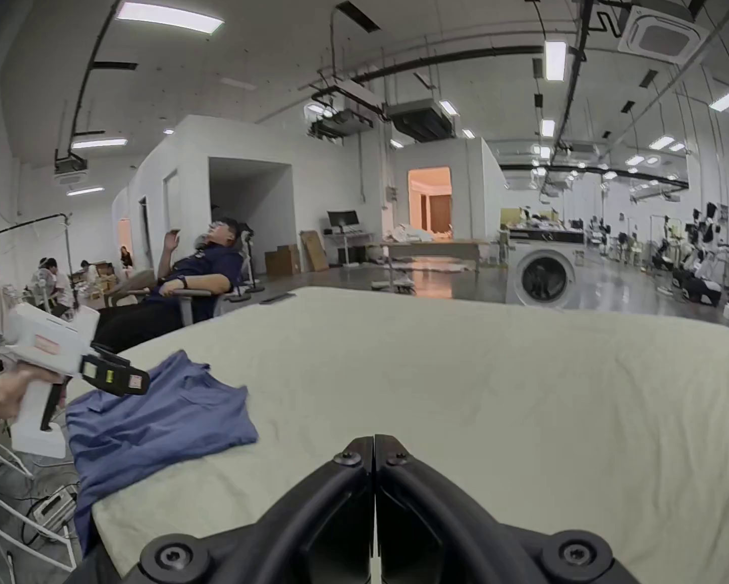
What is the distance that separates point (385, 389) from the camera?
1.627ft

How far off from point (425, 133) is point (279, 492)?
23.968ft

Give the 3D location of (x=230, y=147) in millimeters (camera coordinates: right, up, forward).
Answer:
(-2419, 2625, 4432)

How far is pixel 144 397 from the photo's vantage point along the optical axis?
444mm

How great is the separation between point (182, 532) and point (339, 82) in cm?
557.1

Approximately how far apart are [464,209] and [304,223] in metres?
3.85

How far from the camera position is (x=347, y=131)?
651.0 centimetres

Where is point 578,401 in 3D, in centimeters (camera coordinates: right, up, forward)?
(36.4, -18.0, 37.1)

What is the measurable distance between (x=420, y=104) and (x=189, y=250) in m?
5.20

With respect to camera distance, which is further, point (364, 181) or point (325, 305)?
point (364, 181)

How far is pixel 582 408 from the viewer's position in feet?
1.16

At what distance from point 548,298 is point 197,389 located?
2245 millimetres

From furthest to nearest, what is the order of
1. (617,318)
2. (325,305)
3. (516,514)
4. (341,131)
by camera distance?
(341,131), (325,305), (617,318), (516,514)

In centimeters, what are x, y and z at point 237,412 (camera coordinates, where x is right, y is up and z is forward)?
(-22.3, -20.3, 43.4)

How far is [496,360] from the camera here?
55.9 centimetres

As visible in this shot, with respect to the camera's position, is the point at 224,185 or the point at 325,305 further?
the point at 224,185

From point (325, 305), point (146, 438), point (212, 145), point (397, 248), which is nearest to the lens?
point (146, 438)

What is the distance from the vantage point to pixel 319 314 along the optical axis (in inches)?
38.57

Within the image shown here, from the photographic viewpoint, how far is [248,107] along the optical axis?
7432 mm

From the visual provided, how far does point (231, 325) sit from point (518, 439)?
2.937 feet

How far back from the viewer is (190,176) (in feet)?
12.83

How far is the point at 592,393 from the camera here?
38.3 cm

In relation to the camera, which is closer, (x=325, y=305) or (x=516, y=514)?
(x=516, y=514)
